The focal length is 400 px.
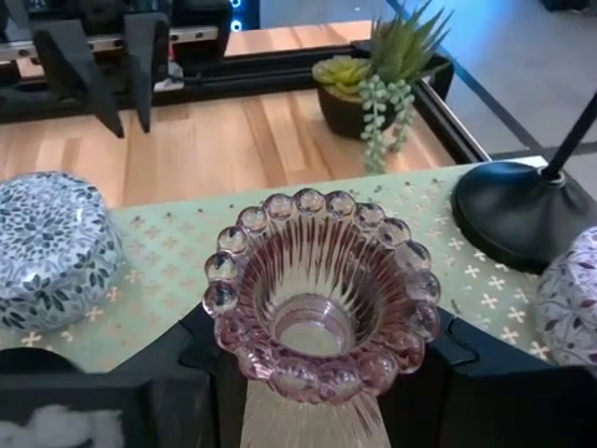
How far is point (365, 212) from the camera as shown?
8.2cm

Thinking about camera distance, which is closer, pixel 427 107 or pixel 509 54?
pixel 427 107

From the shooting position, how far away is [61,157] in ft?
1.409

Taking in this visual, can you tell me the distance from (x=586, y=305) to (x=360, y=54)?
49.1 centimetres

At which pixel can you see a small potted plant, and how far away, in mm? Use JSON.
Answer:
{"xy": [381, 75], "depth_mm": 412}

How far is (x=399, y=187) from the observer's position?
0.224 metres

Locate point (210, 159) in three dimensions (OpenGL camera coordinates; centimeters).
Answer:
(-9.6, 7.0, -43.8)

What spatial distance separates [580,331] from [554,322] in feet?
0.034

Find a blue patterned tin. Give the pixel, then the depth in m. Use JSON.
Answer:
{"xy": [24, 250], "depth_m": 0.137}

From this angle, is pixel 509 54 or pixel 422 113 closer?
pixel 422 113

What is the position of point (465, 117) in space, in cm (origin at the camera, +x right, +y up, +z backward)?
(78.7, 50.2, -195.8)

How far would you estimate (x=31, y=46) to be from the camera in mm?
250

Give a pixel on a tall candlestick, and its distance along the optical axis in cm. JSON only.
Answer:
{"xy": [524, 212], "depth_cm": 19.1}

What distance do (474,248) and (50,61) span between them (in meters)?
0.273

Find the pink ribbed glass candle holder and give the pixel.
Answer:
(312, 293)

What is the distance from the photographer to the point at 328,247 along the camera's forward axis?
0.277ft

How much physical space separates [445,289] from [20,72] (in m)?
0.301

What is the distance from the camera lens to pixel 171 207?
0.208 m

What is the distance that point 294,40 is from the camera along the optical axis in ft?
2.008

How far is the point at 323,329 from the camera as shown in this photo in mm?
91

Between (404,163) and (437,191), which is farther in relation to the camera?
(404,163)
